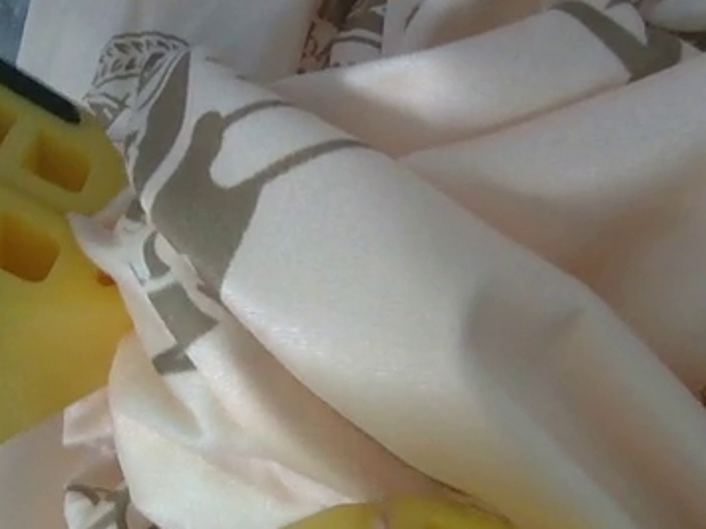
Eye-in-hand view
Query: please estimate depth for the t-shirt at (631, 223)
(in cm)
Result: approx. 9.2cm
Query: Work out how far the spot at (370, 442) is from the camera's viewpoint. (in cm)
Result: approx. 9.0cm
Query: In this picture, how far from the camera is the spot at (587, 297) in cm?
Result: approx. 7.9cm
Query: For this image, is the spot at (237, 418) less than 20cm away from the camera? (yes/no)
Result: yes
